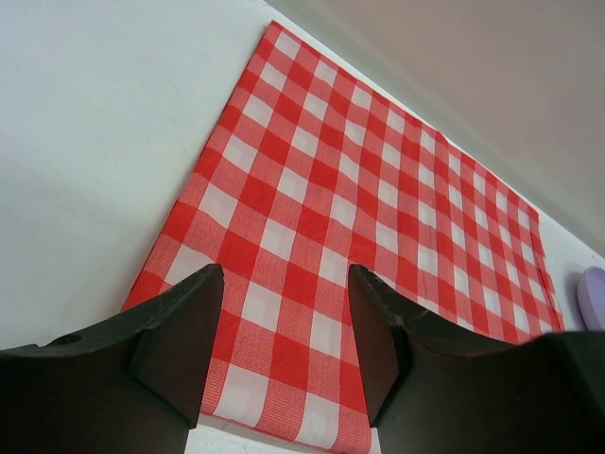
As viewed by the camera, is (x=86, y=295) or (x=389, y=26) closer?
(x=86, y=295)

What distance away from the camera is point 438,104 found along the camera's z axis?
0.575 meters

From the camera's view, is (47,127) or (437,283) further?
(437,283)

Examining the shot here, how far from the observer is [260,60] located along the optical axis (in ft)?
1.334

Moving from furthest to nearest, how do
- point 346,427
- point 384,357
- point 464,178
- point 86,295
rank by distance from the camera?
point 464,178 > point 346,427 > point 86,295 > point 384,357

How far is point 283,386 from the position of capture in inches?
9.43

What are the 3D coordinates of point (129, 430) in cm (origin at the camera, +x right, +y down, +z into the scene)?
(-3.4, 3.9, 7.2)

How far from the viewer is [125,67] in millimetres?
310

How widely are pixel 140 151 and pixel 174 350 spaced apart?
231mm

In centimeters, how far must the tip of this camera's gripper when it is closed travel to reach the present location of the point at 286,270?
14.9

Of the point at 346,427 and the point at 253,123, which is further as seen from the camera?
the point at 253,123

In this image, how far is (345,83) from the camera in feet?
1.550

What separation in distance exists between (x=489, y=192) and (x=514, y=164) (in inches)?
4.78

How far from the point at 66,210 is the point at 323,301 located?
195 millimetres

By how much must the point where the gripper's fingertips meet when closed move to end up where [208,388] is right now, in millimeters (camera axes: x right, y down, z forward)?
(-50, 74, 63)

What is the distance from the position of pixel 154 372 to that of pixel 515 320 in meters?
0.474

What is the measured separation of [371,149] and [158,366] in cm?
40.0

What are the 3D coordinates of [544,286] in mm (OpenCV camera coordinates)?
(346, 78, 531)

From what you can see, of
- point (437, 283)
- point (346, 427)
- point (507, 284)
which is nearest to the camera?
point (346, 427)

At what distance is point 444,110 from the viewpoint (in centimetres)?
58.0

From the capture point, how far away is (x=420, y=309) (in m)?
0.096

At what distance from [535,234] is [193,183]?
552 mm

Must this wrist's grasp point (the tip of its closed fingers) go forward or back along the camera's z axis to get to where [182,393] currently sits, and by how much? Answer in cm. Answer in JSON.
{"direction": "back", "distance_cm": 5.0}

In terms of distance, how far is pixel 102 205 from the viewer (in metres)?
0.249

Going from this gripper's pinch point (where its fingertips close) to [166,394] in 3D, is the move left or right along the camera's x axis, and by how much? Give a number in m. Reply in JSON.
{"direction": "left", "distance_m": 0.027}

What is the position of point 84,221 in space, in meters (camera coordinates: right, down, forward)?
(-0.143, -0.007, 0.238)

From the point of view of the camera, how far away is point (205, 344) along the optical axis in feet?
0.402
